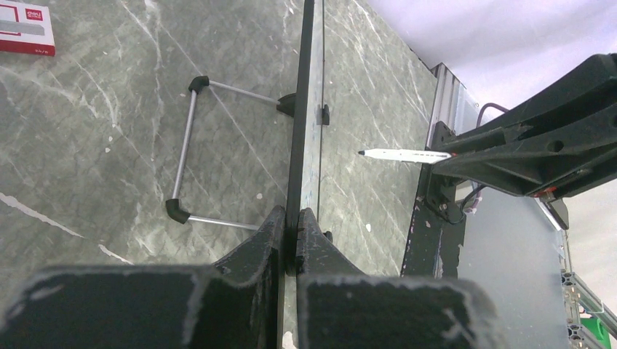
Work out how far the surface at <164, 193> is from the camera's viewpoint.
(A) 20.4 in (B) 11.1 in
B
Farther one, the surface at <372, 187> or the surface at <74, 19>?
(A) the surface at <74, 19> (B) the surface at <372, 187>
B
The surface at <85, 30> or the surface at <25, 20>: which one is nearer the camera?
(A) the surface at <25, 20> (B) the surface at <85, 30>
A
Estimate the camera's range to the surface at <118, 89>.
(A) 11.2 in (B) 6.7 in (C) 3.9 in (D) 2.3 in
A
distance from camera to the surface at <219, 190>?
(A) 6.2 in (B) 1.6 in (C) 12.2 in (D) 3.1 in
C
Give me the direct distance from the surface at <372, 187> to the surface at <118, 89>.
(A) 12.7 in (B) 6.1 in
A
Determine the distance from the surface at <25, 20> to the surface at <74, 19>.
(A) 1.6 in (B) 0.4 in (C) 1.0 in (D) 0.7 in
A
